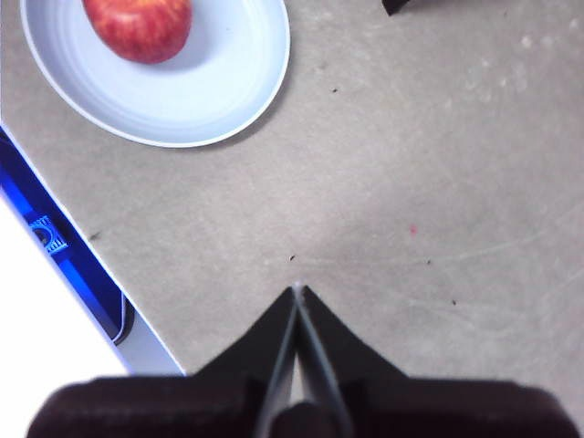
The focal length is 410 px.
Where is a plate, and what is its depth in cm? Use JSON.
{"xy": [214, 82], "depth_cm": 35.6}
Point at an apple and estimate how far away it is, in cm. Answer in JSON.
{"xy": [139, 27], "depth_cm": 27.7}
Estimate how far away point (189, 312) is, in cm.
34.3
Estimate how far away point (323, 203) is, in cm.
38.9
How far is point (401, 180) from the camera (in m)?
0.419
